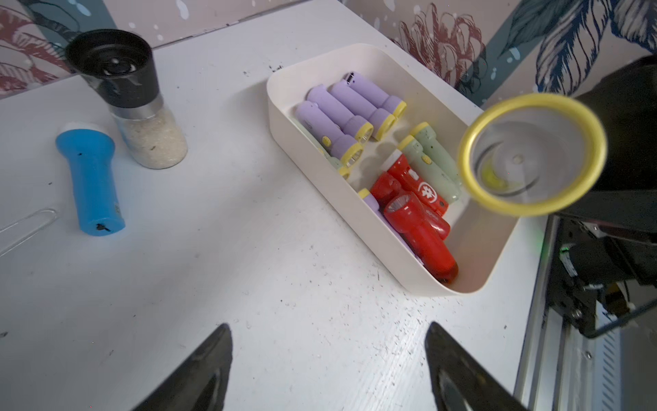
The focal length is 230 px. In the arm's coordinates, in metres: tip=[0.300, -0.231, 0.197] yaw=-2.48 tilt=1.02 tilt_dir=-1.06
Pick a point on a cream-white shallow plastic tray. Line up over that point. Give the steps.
Cream-white shallow plastic tray: at (302, 74)
Going straight down, the gripper lands at: (287, 341)
Error right in the picture ≈ -0.012 m (measured parallel to the ground, though from here the point appears right of the landing spot)
Error up in the picture ≈ 0.336 m
Picture right, in the arm's axes = (cos(yaw), sin(yaw)) = (cos(-2.48), sin(-2.48)) = (-0.789, -0.614)
Picture up, in the arm's axes = (-sin(yaw), cos(yaw)) = (0.614, -0.789)
Move = error right × picture right + error up × picture up = -0.012 × (-0.789, -0.614) + 0.336 × (0.614, -0.789) = (0.216, -0.258) m
Target = tip + move = (0.300, -0.231) + (0.216, -0.258) = (0.516, -0.489) m
Length of the move = √(0.216² + (-0.258)²) = 0.336 m
Lined up before the move (within 0.02 m)? 0.336 ≥ 0.02, so no
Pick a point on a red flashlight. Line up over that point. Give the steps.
Red flashlight: at (404, 213)
Going straight down, the gripper lands at: (287, 341)
Error right in the picture ≈ 0.128 m
Error up in the picture ≈ 0.129 m
Picture right, in the arm's axes = (cos(yaw), sin(yaw)) = (cos(-2.48), sin(-2.48)) = (-0.789, -0.614)
Picture up, in the arm's axes = (-sin(yaw), cos(yaw)) = (0.614, -0.789)
Move = error right × picture right + error up × picture up = 0.128 × (-0.789, -0.614) + 0.129 × (0.614, -0.789) = (-0.022, -0.180) m
Target = tip + move = (0.300, -0.231) + (-0.022, -0.180) = (0.278, -0.411) m
Length of the move = √((-0.022)² + (-0.180)²) = 0.181 m
Lined up before the move (within 0.02 m)? 0.181 ≥ 0.02, so no
